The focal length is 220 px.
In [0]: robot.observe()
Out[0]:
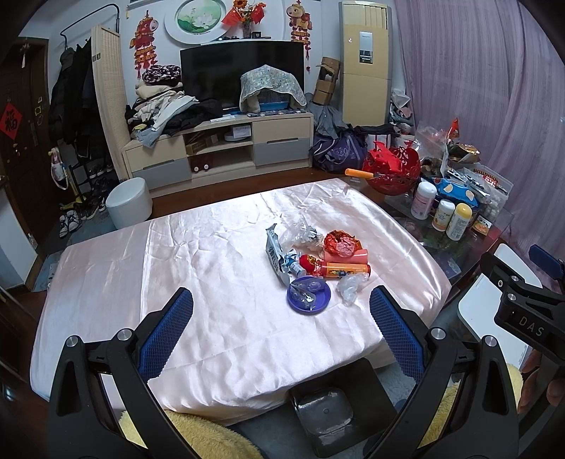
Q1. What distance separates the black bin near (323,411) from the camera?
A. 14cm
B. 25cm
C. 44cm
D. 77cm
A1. C. 44cm

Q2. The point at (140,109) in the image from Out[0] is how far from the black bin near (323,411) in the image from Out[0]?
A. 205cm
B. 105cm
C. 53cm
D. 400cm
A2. A. 205cm

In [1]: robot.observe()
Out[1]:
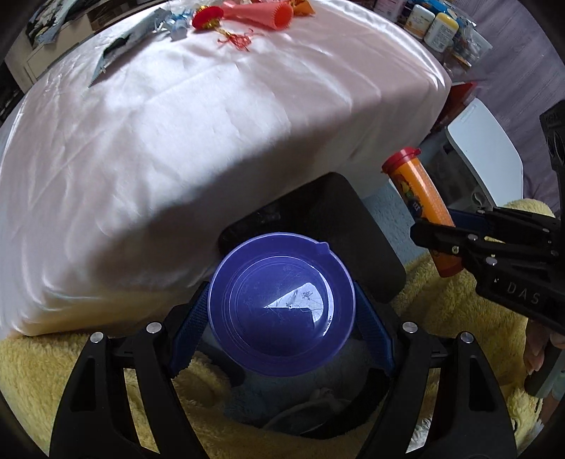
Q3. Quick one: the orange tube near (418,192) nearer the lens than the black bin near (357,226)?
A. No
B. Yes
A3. B. Yes

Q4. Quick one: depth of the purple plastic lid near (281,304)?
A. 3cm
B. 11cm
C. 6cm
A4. B. 11cm

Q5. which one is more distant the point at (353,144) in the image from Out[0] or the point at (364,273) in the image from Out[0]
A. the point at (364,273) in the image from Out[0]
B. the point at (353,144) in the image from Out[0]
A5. B. the point at (353,144) in the image from Out[0]

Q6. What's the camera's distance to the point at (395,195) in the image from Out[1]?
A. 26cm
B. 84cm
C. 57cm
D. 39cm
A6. C. 57cm

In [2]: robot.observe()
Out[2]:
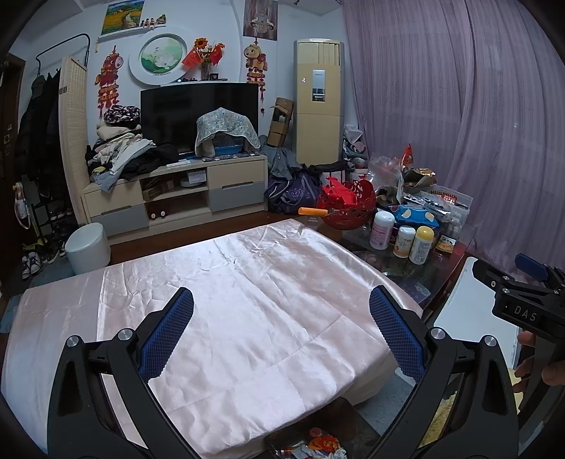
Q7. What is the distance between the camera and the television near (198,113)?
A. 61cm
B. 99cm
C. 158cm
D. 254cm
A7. C. 158cm

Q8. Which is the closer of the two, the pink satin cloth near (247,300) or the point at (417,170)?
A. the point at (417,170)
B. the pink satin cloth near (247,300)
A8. B. the pink satin cloth near (247,300)

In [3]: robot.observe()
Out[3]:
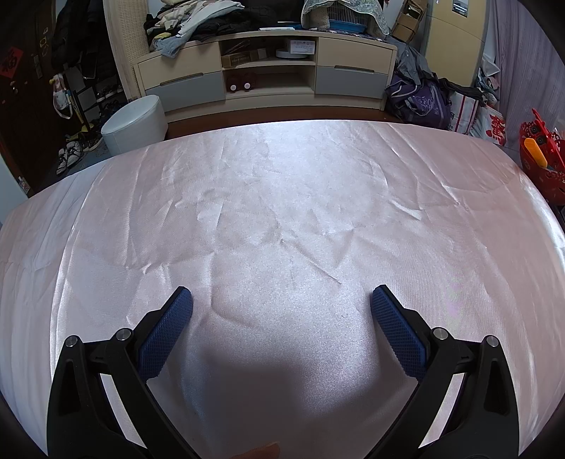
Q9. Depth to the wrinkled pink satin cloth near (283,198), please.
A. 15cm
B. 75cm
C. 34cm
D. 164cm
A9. A. 15cm

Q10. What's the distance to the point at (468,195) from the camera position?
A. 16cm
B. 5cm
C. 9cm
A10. A. 16cm

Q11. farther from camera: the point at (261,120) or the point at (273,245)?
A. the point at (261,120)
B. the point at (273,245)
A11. A. the point at (261,120)

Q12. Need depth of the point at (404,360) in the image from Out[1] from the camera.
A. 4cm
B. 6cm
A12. B. 6cm

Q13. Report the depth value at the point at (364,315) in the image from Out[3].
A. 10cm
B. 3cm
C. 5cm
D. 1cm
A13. A. 10cm

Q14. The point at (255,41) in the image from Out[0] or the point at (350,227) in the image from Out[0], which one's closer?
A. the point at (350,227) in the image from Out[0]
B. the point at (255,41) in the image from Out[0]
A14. A. the point at (350,227) in the image from Out[0]

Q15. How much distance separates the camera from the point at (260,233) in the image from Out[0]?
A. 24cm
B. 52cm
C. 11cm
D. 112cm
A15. B. 52cm

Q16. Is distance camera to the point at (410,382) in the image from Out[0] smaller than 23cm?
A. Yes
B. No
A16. B. No

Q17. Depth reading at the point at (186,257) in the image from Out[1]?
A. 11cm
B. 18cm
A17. B. 18cm

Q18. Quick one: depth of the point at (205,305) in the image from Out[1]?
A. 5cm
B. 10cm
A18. B. 10cm

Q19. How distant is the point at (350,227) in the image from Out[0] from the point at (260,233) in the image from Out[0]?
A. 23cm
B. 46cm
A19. A. 23cm

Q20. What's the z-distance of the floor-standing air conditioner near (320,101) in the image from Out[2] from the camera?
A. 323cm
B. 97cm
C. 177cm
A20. C. 177cm

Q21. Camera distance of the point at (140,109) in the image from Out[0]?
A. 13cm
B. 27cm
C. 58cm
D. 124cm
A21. D. 124cm

